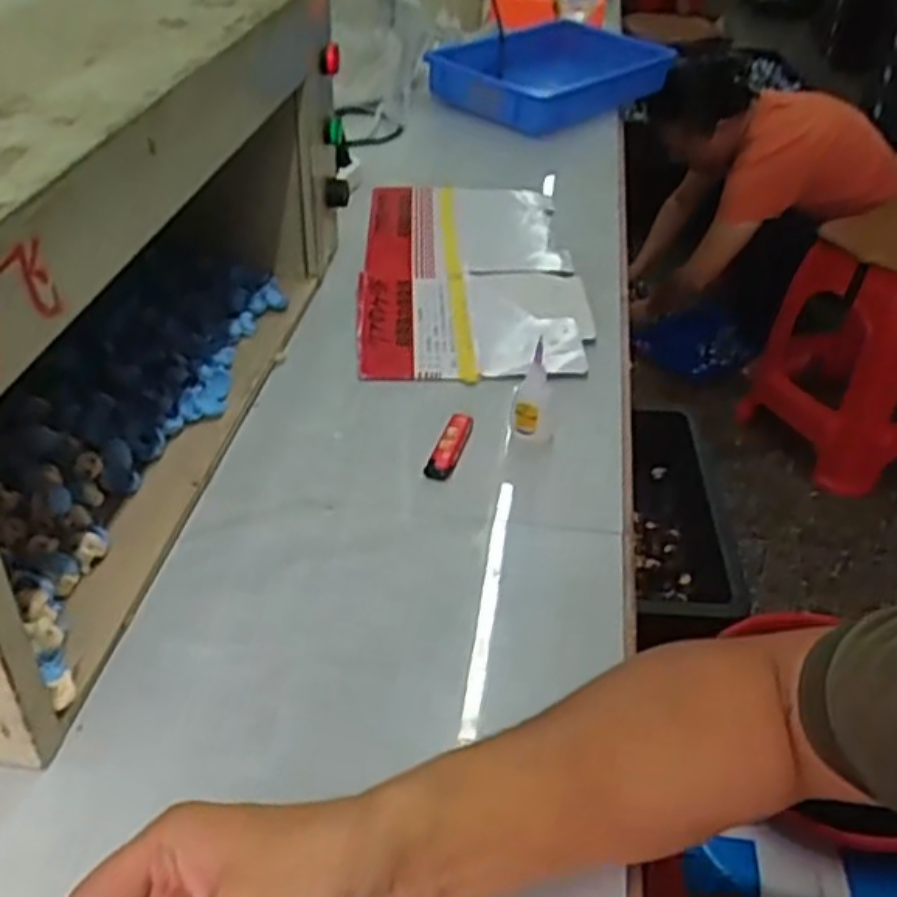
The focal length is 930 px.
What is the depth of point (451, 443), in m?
0.73
